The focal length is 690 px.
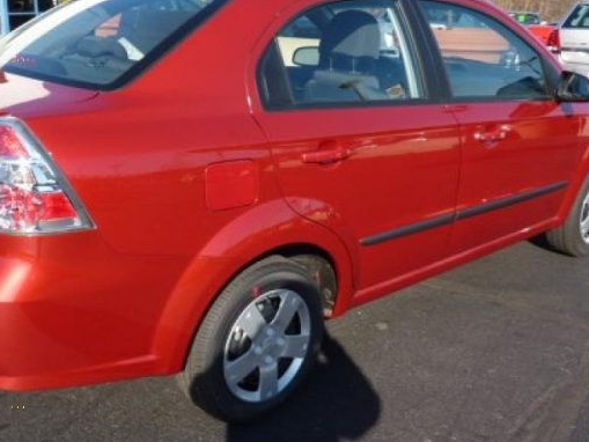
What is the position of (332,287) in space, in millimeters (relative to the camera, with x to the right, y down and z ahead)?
(163, 286, 3020)

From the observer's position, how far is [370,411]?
2.91 meters

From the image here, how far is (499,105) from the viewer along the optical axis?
3.56m

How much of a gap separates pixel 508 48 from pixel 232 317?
2.35 metres

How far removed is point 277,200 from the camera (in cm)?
254

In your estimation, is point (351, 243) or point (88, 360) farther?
point (351, 243)

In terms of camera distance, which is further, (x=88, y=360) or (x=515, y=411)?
(x=515, y=411)

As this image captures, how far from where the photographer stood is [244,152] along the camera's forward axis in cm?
242

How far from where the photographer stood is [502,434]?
9.22 ft

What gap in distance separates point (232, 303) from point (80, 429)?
0.79 metres

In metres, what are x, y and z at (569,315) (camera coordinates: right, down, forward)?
(1.49, 0.51, 3.90)

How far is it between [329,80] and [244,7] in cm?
50

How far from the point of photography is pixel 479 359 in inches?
133

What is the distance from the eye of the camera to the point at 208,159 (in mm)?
2327

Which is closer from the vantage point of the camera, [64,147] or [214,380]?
[64,147]

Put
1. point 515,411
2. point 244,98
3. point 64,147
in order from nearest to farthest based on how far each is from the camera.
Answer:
point 64,147 → point 244,98 → point 515,411

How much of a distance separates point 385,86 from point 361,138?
1.37 feet

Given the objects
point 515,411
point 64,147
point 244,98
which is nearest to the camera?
point 64,147

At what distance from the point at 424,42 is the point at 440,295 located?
5.01 feet

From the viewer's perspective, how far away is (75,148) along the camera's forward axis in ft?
6.81

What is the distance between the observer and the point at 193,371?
2.55 m

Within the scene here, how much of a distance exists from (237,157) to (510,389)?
1.65m

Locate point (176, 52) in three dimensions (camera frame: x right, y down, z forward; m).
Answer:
(-0.43, -0.62, 2.45)
